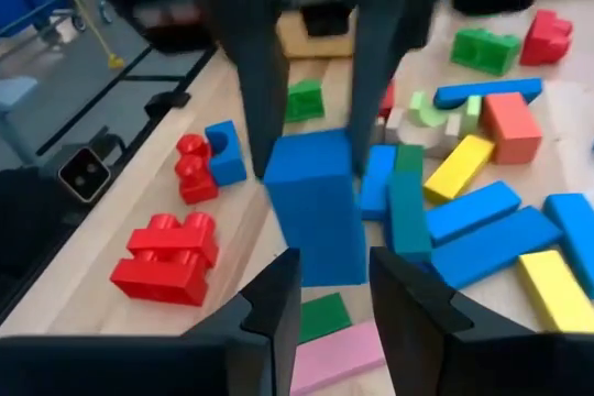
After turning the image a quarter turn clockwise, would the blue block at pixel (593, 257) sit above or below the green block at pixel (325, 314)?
below
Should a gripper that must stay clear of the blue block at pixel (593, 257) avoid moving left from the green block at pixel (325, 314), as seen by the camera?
no
